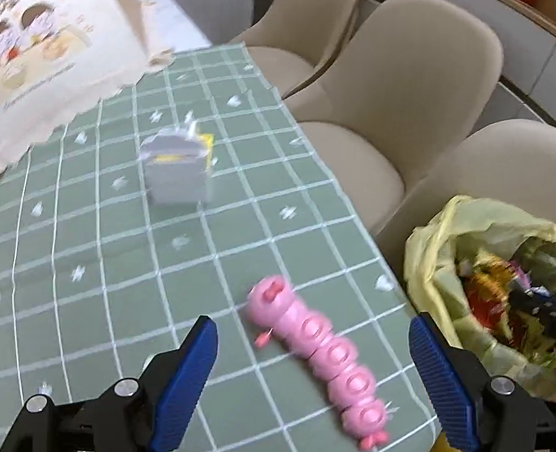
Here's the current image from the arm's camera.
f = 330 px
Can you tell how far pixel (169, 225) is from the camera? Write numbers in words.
Eleven inches

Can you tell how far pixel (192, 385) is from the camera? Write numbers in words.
Four inches

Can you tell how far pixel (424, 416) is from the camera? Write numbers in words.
Eight inches

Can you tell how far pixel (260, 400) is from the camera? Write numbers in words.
Eight inches

